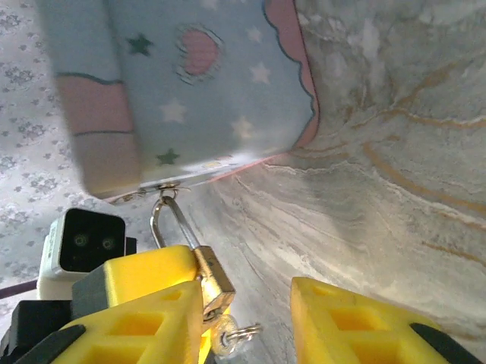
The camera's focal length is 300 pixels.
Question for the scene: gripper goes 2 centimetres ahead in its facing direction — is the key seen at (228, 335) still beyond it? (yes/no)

no

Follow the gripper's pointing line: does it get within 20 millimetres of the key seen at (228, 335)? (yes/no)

no

